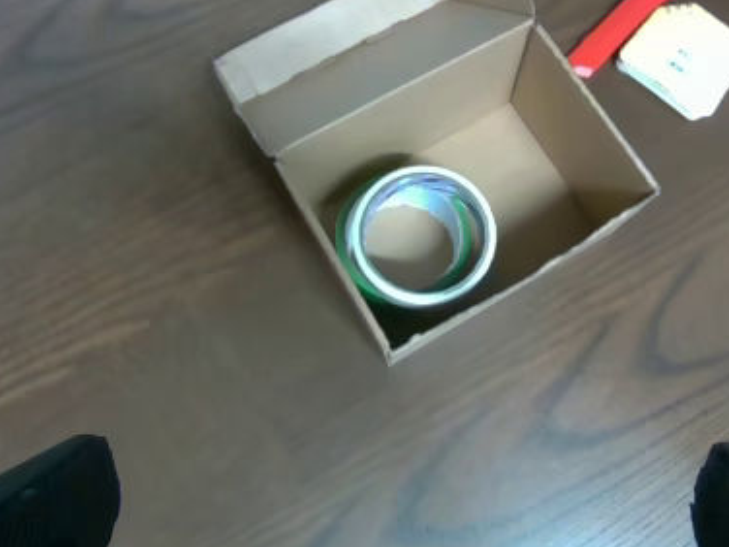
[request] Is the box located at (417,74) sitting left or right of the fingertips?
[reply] right
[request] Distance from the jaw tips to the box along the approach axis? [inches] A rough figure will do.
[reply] 13 inches
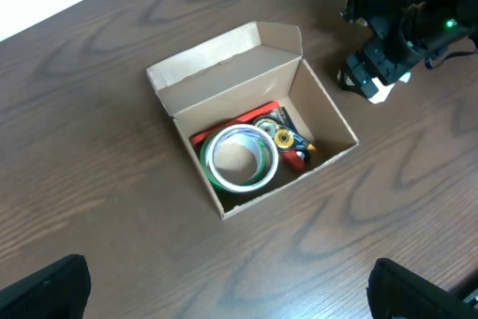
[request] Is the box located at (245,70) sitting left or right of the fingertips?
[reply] right
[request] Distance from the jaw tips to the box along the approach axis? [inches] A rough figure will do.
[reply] 15 inches
